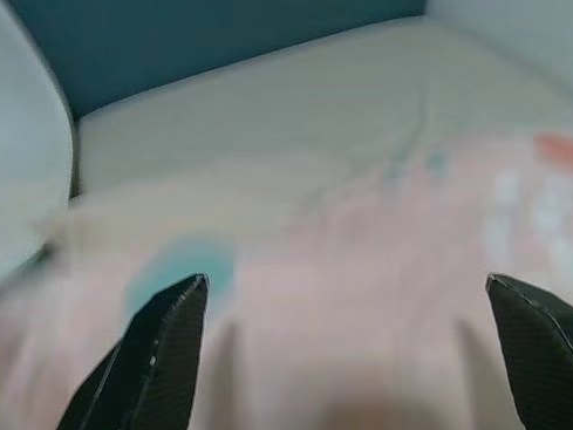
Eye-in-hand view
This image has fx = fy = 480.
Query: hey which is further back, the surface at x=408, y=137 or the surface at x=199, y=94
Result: The surface at x=199, y=94.
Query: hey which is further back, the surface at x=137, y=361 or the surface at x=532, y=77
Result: The surface at x=532, y=77.
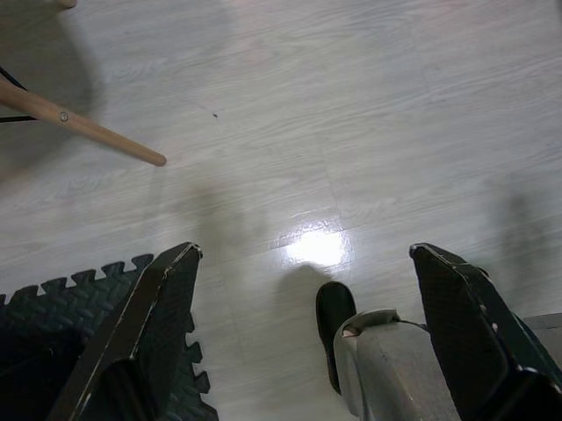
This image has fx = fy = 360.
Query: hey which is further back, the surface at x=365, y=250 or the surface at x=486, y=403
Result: The surface at x=365, y=250.
